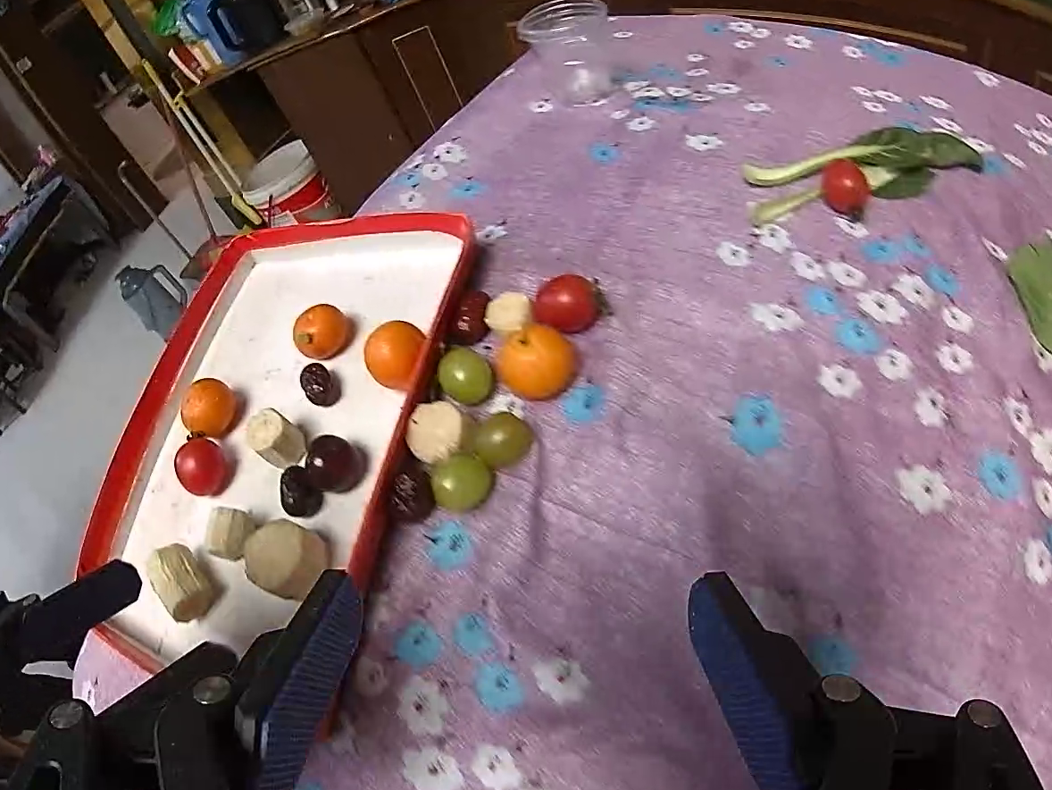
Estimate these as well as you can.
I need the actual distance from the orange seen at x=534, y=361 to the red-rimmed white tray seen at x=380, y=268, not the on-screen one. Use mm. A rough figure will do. 155
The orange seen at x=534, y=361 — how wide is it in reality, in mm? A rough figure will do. 35
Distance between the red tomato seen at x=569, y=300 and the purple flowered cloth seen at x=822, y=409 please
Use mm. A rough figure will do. 132
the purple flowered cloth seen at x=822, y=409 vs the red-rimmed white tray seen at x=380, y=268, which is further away red-rimmed white tray
